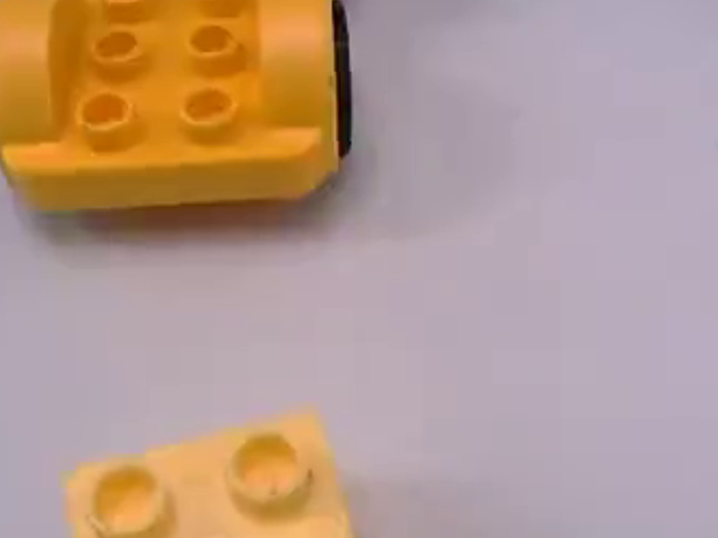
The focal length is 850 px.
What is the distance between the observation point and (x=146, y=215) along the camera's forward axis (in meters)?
0.151

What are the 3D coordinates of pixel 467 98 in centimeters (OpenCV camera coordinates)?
(2.1, -3.3, 17.0)

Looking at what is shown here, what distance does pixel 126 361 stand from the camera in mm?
132

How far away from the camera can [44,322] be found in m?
0.136

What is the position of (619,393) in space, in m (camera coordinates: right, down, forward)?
(0.038, 0.019, 0.128)

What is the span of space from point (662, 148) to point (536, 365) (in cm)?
5.4

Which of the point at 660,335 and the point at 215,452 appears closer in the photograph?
the point at 215,452

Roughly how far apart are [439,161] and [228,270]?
0.044 meters

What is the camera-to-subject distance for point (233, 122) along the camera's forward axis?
0.131 metres

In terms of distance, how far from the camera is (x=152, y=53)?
143mm

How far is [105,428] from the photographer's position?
0.124m

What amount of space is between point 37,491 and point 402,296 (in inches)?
2.51

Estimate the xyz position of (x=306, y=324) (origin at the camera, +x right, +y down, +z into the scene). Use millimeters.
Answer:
(-9, 9, 136)

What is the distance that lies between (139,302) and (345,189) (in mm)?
42

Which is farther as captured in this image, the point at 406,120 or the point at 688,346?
the point at 406,120

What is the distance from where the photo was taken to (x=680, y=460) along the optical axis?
0.122m

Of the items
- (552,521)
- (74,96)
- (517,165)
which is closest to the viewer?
(552,521)

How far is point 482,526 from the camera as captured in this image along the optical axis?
115 mm

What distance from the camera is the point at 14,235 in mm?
148

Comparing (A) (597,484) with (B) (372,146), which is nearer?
(A) (597,484)

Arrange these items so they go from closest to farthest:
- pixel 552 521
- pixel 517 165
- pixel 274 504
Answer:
1. pixel 274 504
2. pixel 552 521
3. pixel 517 165

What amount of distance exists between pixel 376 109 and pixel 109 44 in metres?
0.052

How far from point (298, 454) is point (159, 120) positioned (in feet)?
0.207
